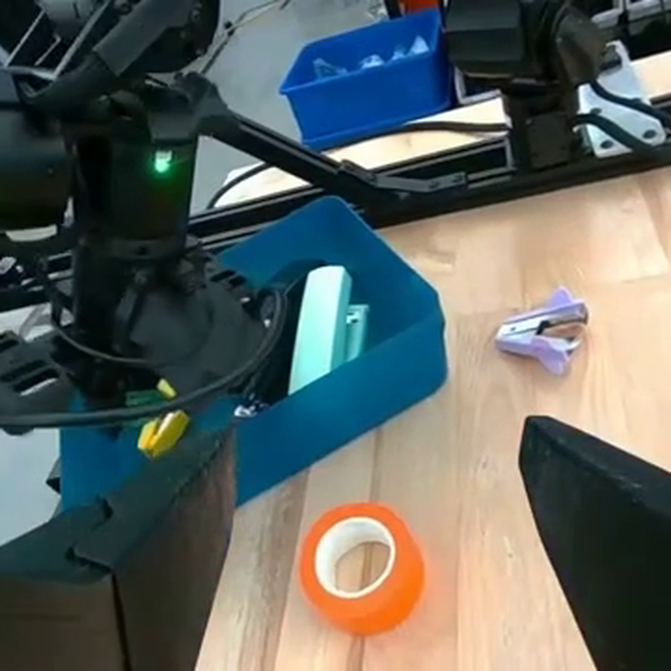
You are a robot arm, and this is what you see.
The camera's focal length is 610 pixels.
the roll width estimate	6.6 centimeters
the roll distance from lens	28.8 centimeters
